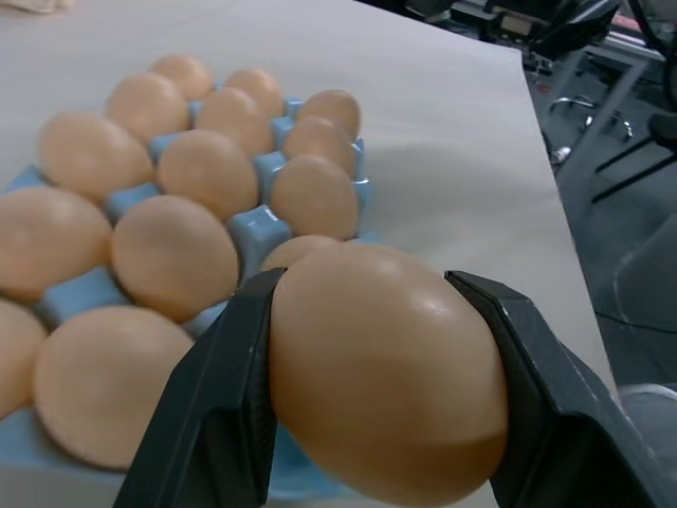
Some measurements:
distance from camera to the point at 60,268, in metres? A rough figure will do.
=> The depth is 0.13 m.
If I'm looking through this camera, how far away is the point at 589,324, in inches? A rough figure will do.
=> Depth: 9 in.
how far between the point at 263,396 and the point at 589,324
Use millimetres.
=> About 227 mm apart.
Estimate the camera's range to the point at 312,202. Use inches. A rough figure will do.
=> Looks like 7 in.
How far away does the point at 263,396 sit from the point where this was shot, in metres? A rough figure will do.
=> Roughly 0.07 m from the viewpoint.
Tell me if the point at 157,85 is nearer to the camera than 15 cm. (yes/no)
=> no
